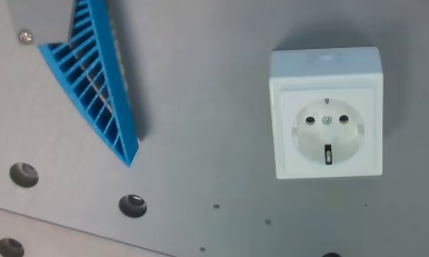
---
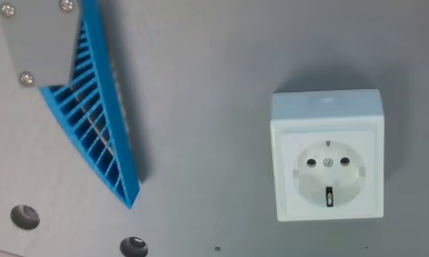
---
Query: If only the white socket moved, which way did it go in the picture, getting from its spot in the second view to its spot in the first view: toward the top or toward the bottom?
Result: Toward the top
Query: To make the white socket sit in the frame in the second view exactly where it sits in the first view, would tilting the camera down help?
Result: Yes
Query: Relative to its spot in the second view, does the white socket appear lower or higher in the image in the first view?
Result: Higher
